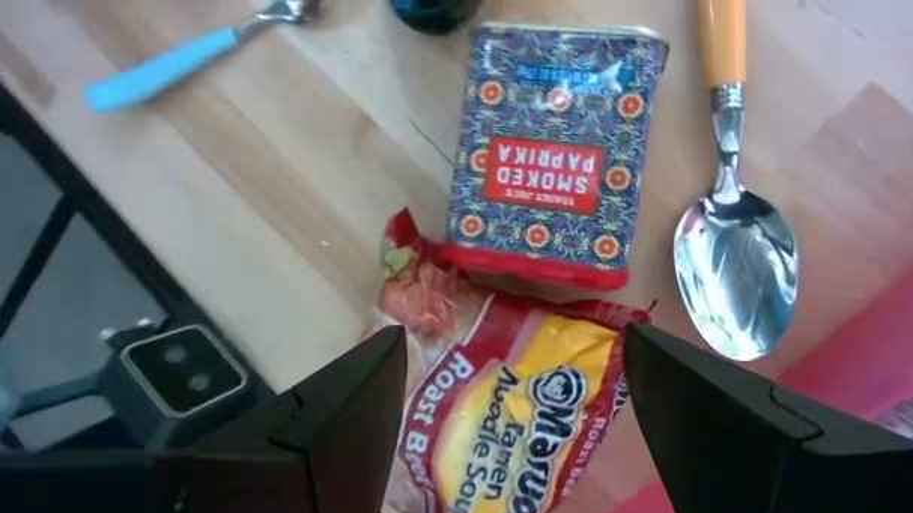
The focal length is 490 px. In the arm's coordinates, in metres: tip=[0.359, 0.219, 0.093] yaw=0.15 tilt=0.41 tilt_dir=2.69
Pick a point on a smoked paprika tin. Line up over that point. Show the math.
Smoked paprika tin: pixel (557, 143)
Spot straight below the gripper: (581, 292)
Error right in the picture ~ -0.005 m
Error up in the picture ~ 0.051 m
Picture right, in the arm's axes = (cos(yaw), sin(yaw)) = (cos(0.15), sin(0.15)) = (0.989, 0.149)
Picture up, in the arm's axes = (-sin(yaw), cos(yaw)) = (-0.149, 0.989)
Move = error right * picture right + error up * picture up = -0.005 * (0.989, 0.149) + 0.051 * (-0.149, 0.989) = (-0.013, 0.050) m
New position = tip + move = (0.359, 0.219) + (-0.013, 0.050) = (0.346, 0.269) m
Length of the move = sqrt((-0.013)**2 + 0.050**2) = 0.052 m
Already lined up (within 0.02 m)? 0.052 >= 0.02, so no
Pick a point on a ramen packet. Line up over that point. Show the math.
Ramen packet: pixel (518, 399)
Spot straight below the gripper: (581, 292)
Error right in the picture ~ -0.019 m
Error up in the picture ~ -0.038 m
Picture right, in the arm's axes = (cos(yaw), sin(yaw)) = (cos(0.15), sin(0.15)) = (0.989, 0.149)
Picture up, in the arm's axes = (-sin(yaw), cos(yaw)) = (-0.149, 0.989)
Move = error right * picture right + error up * picture up = -0.019 * (0.989, 0.149) + (-0.038) * (-0.149, 0.989) = (-0.013, -0.040) m
New position = tip + move = (0.359, 0.219) + (-0.013, -0.040) = (0.346, 0.179) m
Length of the move = sqrt((-0.013)**2 + (-0.040)**2) = 0.042 m
Already lined up (within 0.02 m)? 0.042 >= 0.02, so no
